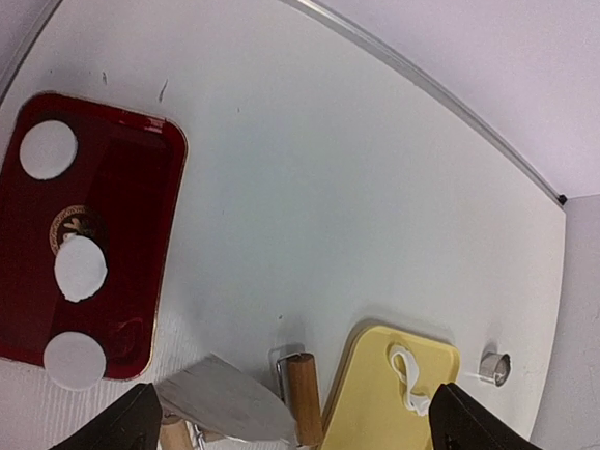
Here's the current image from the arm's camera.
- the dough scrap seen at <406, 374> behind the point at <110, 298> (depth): 15 cm
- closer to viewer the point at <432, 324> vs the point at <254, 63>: the point at <254, 63>
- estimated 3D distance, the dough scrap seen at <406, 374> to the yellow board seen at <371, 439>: 10 cm
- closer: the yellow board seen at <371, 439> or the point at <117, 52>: the point at <117, 52>
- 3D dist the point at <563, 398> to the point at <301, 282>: 80 cm
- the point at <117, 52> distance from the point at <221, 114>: 13 cm
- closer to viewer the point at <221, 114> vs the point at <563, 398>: the point at <221, 114>
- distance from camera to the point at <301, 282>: 38 cm
